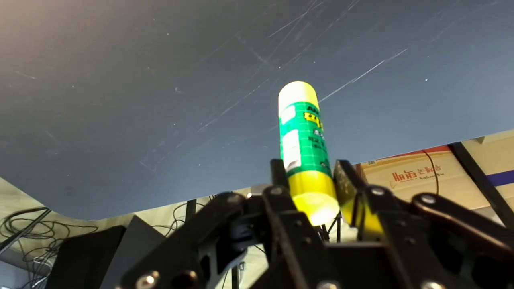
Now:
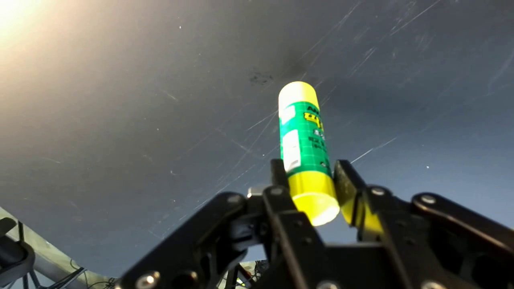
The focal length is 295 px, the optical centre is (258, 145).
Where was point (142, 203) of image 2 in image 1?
[136, 129]
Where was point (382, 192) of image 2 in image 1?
on the gripper
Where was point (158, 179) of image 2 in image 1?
[159, 99]
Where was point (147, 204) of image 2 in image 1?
[142, 130]
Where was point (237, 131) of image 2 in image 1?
[257, 39]
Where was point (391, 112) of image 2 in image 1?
[410, 19]
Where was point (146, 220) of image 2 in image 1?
[138, 150]
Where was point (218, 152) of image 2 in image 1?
[232, 64]
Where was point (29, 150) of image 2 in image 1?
out of view
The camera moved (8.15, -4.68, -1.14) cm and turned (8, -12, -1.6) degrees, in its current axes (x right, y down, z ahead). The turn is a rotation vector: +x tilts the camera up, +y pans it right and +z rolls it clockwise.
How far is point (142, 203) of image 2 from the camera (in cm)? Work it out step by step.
In image 1: (136, 129)
Lens distortion: small
Without the rotation = (136, 129) rotated by (-8, 12, 1.6) degrees = (203, 168)
Disparity in x = 203 - 142 = 61 px
Pixels from centre = 203 - 258 = -55 px
Depth = (focal length * move right - pixels from centre * move ahead) / disparity = (295 * 8.15 - (-55) * (-1.14)) / 61 = (2404.25 - 62.7) / 61 = 2341.55 / 61 = 38.4 cm
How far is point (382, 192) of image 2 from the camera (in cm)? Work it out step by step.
In image 1: it moves with the camera, so can't triangulate
Depth by eye ~ 12.7 cm
